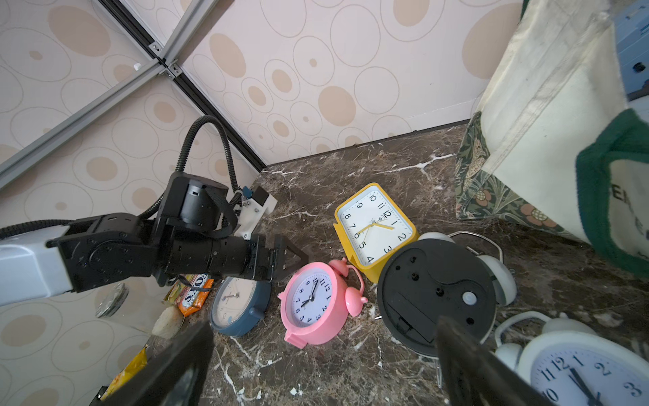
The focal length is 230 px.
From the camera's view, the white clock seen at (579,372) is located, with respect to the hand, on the right.
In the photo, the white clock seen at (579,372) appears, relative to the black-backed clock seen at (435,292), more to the right.
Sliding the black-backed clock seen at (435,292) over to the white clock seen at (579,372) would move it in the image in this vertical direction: down.
